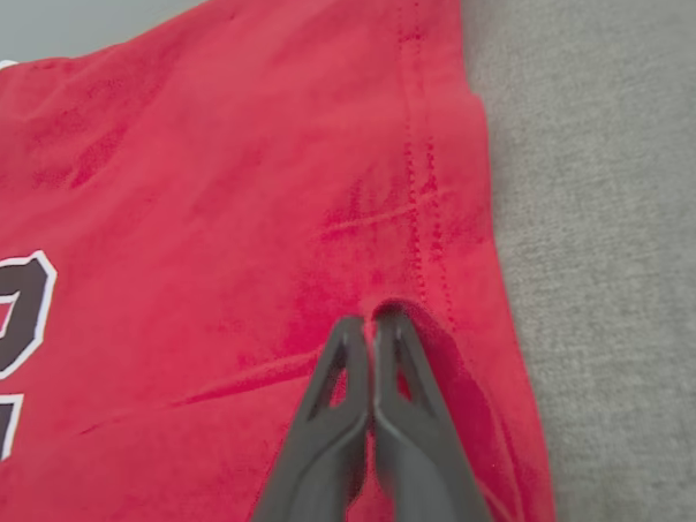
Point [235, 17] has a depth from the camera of 8.1 in.
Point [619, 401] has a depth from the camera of 3.8 in.
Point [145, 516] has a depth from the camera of 4.6 in.
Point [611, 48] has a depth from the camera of 5.7 in.
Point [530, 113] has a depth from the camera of 5.6 in.
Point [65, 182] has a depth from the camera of 8.5 in.
